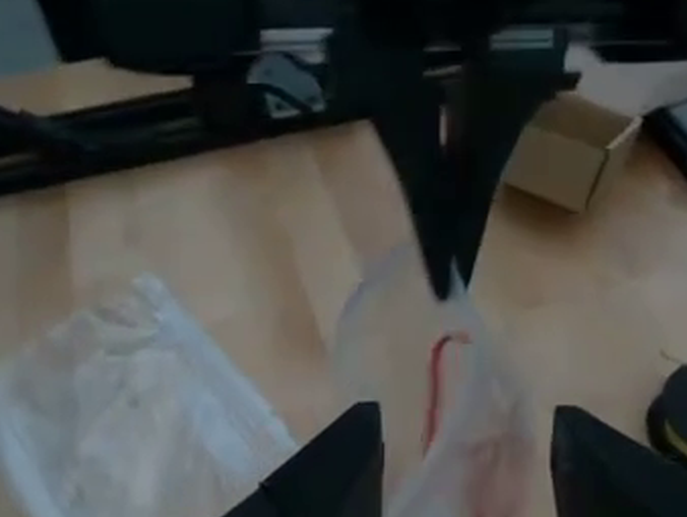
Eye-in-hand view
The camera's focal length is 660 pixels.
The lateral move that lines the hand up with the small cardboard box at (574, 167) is 11.9 centimetres right.
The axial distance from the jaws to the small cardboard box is 39.8 centimetres.
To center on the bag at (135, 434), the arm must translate left.
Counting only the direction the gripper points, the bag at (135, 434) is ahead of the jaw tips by 28.1 centimetres.
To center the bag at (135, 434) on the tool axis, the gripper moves 18.2 centimetres left and 16.3 centimetres down.
